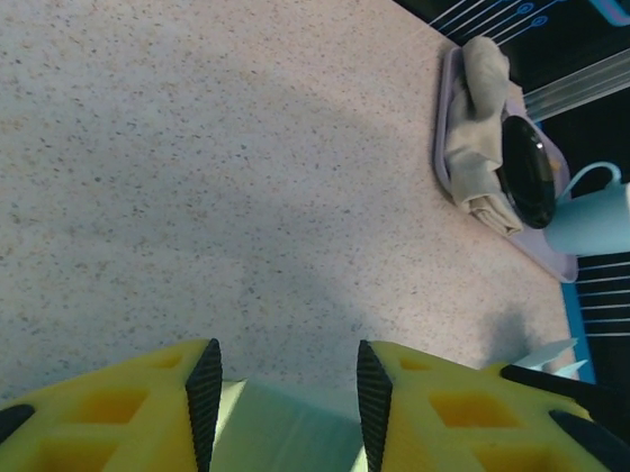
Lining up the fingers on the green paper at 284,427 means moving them 0.1 centimetres left and 2.1 centimetres down.
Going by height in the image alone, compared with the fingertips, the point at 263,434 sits lower.
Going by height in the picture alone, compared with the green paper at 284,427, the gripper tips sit higher.
